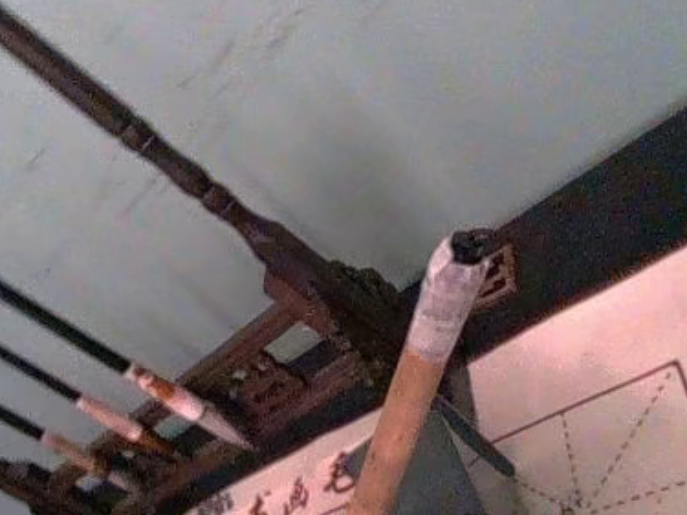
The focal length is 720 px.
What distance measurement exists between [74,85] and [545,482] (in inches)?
9.48

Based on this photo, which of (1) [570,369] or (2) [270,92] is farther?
(2) [270,92]

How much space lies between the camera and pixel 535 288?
0.38 m

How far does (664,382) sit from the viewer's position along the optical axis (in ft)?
0.94

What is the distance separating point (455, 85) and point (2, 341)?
382 mm

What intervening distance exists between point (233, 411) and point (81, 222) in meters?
0.17

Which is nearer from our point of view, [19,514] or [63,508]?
[63,508]

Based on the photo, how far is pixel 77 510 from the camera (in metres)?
0.43

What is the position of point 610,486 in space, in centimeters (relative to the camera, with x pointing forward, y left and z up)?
(27.5, -10.1, -8.7)

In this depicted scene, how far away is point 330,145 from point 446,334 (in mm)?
226

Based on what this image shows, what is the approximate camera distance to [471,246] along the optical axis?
19.3 centimetres

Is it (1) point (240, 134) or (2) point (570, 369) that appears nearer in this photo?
(2) point (570, 369)

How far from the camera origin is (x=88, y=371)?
1.795 feet

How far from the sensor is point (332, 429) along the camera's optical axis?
0.42 meters

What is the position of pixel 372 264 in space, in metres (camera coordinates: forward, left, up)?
(0.463, -0.018, -0.005)

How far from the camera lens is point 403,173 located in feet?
1.37

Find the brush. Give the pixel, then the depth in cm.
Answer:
[389, 440], 21.9 cm

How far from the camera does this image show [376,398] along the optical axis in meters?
0.41
